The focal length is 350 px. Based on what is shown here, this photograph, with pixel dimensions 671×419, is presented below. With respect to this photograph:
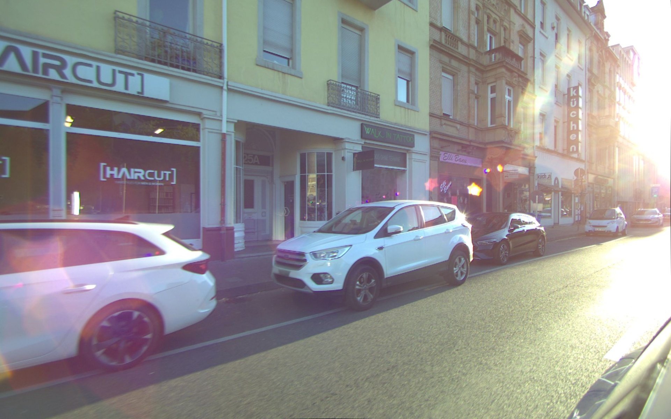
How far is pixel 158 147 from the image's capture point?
1270 cm

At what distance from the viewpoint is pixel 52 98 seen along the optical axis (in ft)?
22.4

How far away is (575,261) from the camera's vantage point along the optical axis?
946cm

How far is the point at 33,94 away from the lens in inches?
266

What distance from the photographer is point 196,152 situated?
883cm

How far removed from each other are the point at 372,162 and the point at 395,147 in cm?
151

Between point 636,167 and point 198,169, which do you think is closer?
point 198,169

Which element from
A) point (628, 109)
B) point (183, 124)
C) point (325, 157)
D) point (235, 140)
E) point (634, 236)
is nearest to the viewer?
point (183, 124)

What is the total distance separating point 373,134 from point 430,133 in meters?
3.66

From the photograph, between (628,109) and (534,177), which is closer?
(534,177)

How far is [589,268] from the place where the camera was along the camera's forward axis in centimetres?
844

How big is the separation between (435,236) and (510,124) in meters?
13.6

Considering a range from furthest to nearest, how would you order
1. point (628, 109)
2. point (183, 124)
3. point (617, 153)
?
point (628, 109), point (617, 153), point (183, 124)

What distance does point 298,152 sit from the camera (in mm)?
12316

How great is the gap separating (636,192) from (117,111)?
55.0 meters

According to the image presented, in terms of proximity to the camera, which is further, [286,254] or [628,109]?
[628,109]

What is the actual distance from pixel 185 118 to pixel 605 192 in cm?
3850

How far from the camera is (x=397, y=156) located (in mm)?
13842

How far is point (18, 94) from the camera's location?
259 inches

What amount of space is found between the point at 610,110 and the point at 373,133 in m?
34.8

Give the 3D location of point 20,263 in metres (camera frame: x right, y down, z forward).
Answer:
(-2.70, 0.49, 3.02)

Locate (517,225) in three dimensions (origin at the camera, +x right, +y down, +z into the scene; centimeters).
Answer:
(536, 56, 997)

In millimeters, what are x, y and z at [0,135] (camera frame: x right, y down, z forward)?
(-9601, -1966, 10067)
